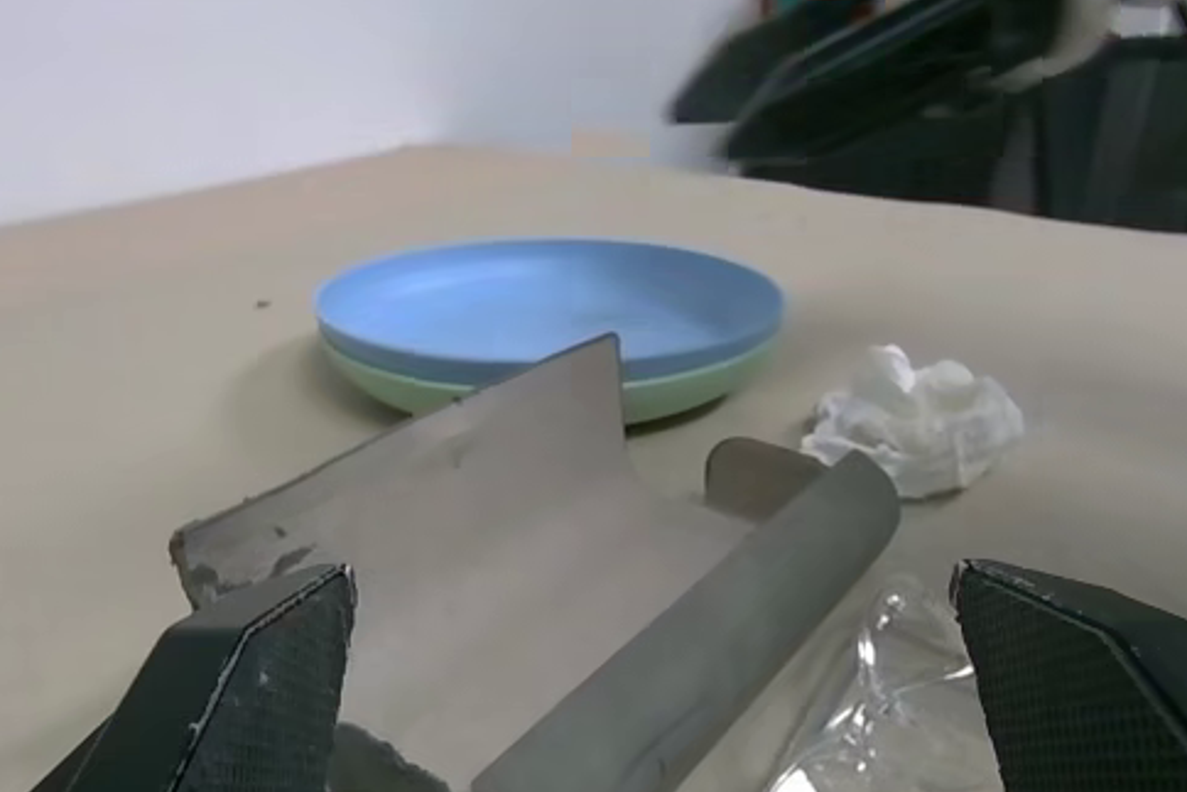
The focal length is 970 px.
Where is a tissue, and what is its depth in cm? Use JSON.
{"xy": [940, 422], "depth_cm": 31.7}
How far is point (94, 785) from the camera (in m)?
0.063
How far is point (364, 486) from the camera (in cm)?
22.5
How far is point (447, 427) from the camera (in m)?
0.242
